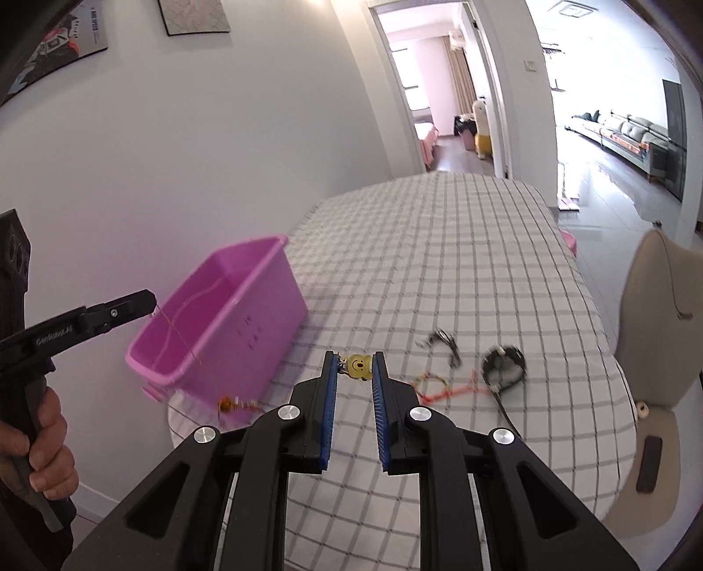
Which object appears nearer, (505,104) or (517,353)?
(517,353)

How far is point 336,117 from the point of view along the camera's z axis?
1.25 m

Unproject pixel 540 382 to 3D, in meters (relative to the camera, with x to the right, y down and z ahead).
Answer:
(0.278, 0.123, 0.318)

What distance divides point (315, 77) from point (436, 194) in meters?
0.92

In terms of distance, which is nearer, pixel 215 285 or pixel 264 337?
pixel 264 337

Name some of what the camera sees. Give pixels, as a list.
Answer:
- black tangled chain (444, 339)
- red-orange cord bracelet (435, 388)
- beige chair (658, 329)
- bear charm (360, 366)
- black band (503, 362)

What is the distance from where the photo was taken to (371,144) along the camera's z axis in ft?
5.58

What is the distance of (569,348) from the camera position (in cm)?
33.2

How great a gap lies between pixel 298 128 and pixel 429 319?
3.193ft

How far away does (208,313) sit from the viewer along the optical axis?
1.862 ft

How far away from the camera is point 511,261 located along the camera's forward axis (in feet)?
1.72

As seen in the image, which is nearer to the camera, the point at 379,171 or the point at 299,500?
the point at 299,500

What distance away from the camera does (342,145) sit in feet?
4.30

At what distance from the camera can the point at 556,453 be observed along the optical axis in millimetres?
234

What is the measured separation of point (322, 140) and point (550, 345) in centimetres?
123.8

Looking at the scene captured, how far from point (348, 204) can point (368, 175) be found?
0.75m

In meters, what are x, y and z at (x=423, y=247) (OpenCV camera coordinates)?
(0.178, -0.133, 0.658)

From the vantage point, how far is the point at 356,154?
1.48 metres
